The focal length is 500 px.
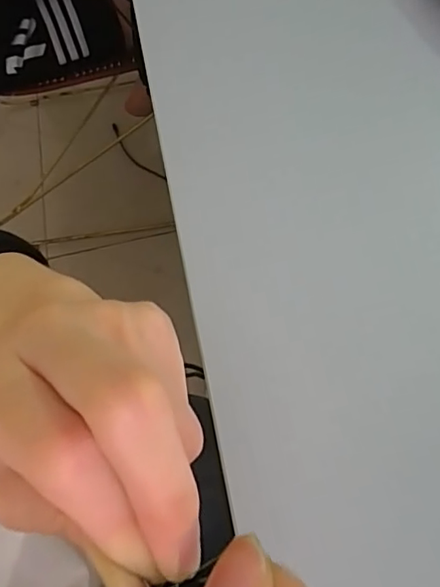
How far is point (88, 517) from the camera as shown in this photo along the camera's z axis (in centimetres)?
11.3

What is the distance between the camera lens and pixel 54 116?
1.336 meters

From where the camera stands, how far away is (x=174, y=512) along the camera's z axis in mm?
113

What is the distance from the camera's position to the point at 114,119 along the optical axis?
1211mm

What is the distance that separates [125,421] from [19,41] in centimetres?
74.4

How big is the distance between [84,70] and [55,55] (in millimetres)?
52

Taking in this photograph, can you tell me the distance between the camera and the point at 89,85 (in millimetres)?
1248

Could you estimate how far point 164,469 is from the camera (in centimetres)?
11.0

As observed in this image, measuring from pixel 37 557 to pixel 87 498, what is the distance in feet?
0.697

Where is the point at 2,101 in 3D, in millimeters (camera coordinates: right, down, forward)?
(-572, -508, 1250)

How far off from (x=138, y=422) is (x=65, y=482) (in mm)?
18

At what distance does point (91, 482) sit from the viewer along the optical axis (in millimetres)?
110

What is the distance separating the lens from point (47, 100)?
129.0cm

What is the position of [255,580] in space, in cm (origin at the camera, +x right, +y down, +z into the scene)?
(0.7, 5.6, 11.5)

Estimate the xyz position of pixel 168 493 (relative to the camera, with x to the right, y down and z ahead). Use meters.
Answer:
(-0.010, 0.038, 0.111)

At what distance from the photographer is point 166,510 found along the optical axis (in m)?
0.112

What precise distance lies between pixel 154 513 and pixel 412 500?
673 mm
